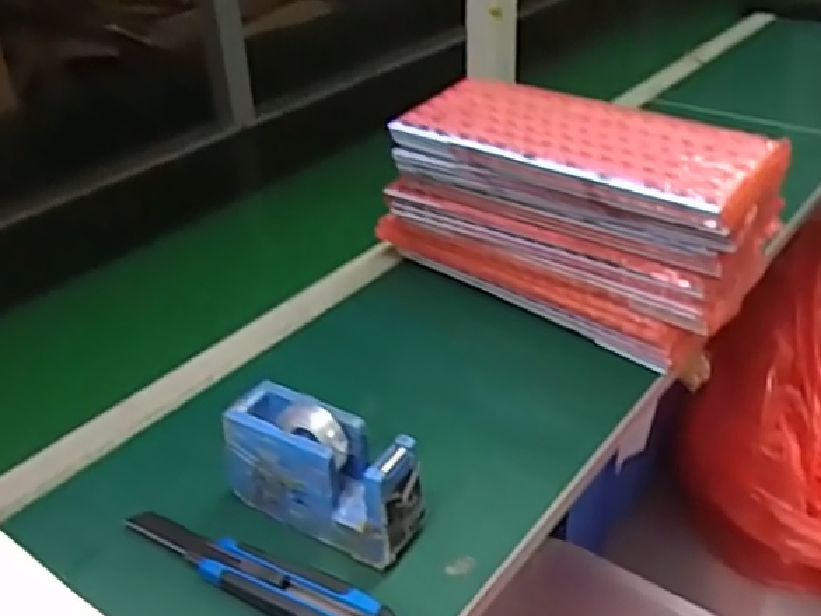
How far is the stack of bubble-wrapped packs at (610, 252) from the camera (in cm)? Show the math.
Opposite edges: (384, 189), (763, 270)
Real size ≈ 35.6 cm
Apparent size = √((763 − 384)² + (270 − 189)²) = 388 px
Focal length ≈ 870 px
Depth = focal length × real size / apparent size = 870 × 35.6 / 388 = 79.8 cm
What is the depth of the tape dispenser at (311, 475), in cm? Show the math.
Opposite edges: (221, 417), (424, 518)
Real size ≈ 15.3 cm
Apparent size = √((424 − 221)² + (518 − 417)²) = 227 px
Depth = focal length × real size / apparent size = 870 × 15.3 / 227 = 58.6 cm
